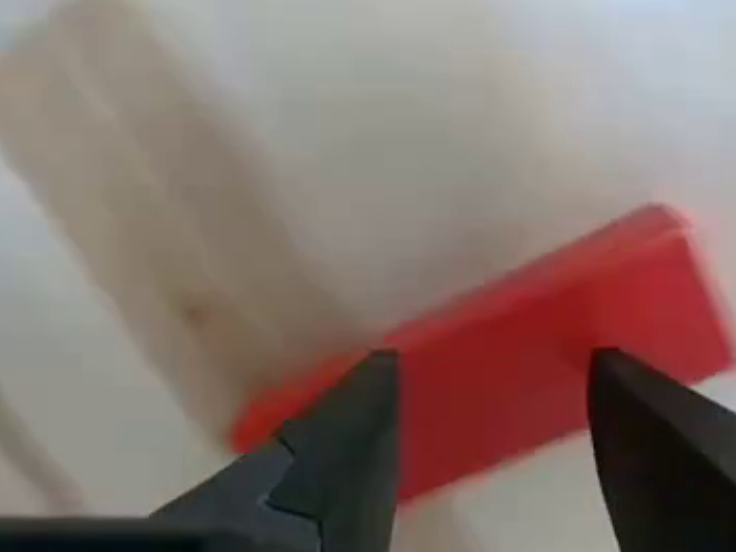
* **the red block seen at [481, 366] depth (from camera):** 115 mm
* **the spot at pixel [653, 336] depth (from camera):** 110 mm
* **estimated 3D distance, the spot at pixel [135, 372] to the red block seen at [481, 366]:** 73 mm
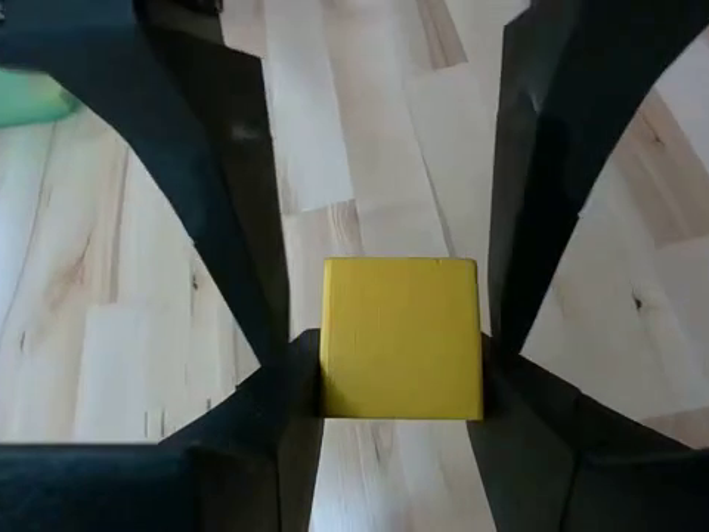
* **the yellow block seen at [401, 339] depth (from camera):** 87 mm
* **the spot at pixel [377, 98] depth (from camera):** 310 mm
* **estimated 3D distance, the spot at pixel [377, 98] to the yellow block seen at [401, 339]:** 254 mm
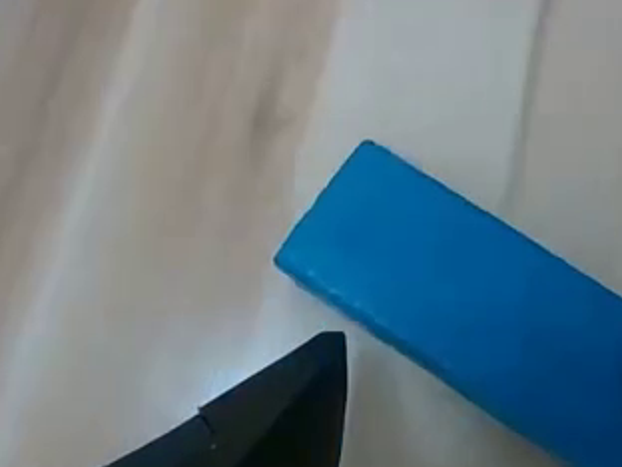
* **the spot at pixel [72, 6] depth (from camera):** 145 mm
* **the blue block seen at [463, 300] depth (from camera):** 104 mm
* **estimated 3D distance, the blue block seen at [463, 300] to the spot at pixel [6, 452]:** 85 mm
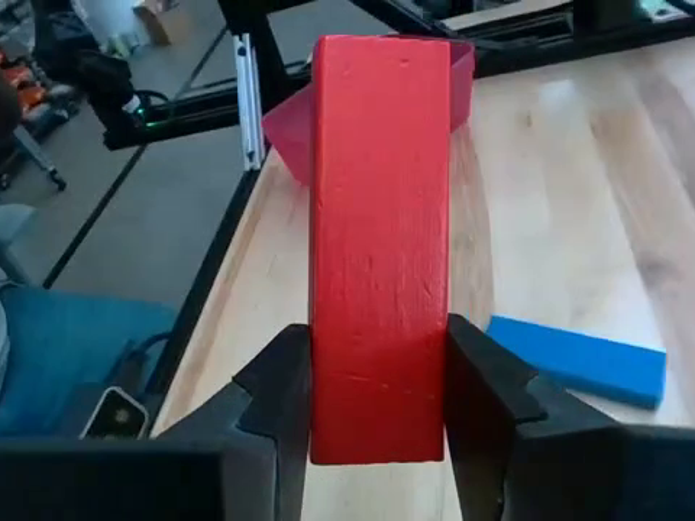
* **the spot at pixel [466, 377] depth (from camera):** 77 mm
* **the spot at pixel [626, 343] depth (from camera):** 264 mm
* **estimated 3D distance, the spot at pixel [674, 384] to the red block seen at [378, 217]:** 243 mm
